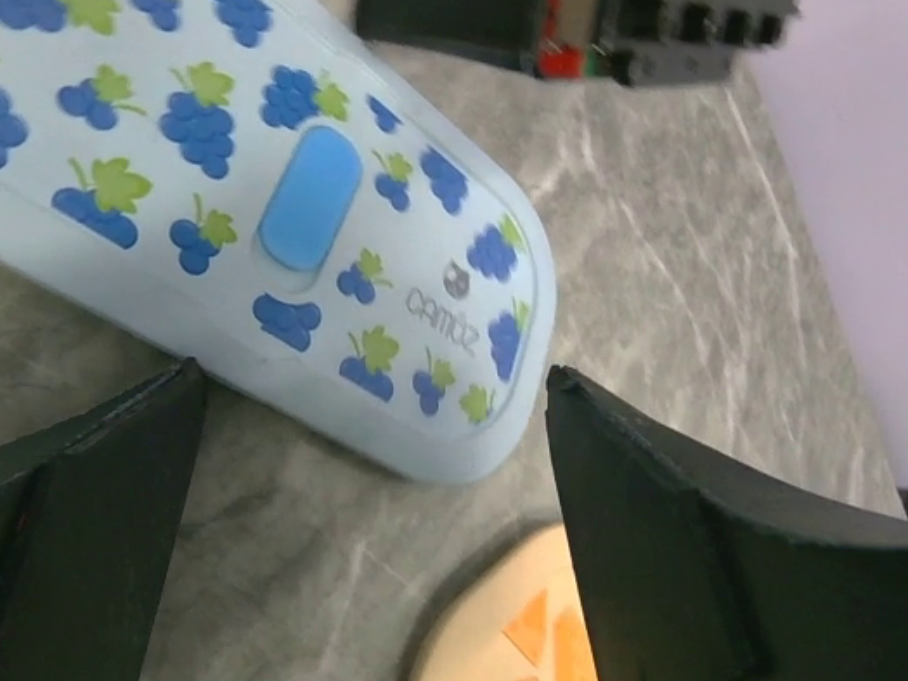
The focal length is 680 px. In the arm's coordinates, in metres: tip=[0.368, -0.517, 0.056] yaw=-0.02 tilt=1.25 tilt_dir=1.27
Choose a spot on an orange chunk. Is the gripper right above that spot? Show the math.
Orange chunk: pixel (525, 629)
Spot straight below the gripper: (319, 387)
Error right in the image ≈ 0.075 m
Error up in the image ≈ -0.064 m
Image right, in the arm's axes = (cos(yaw), sin(yaw)) = (cos(-0.02), sin(-0.02)) = (1.000, -0.020)
Image up, in the arm's axes = (-sin(yaw), cos(yaw)) = (0.020, 1.000)
Move = error right · image right + error up · image up = 0.075 · (1.000, -0.020) + (-0.064) · (0.020, 1.000) = (0.074, -0.066) m
Goal = tip + move = (0.368, -0.517) + (0.074, -0.066) = (0.442, -0.583) m
Length of the move = √(0.074² + (-0.066)²) = 0.099 m
Lined up (within 0.02 m)? 0.099 ≥ 0.02, so no
